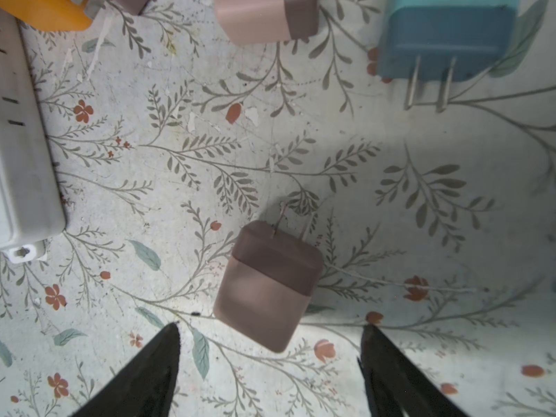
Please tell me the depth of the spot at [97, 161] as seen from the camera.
148 mm
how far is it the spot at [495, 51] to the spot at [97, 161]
205 mm
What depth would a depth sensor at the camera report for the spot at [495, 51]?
84 mm
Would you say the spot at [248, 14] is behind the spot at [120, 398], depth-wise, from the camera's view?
yes
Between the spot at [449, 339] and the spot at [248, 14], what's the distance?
171 mm
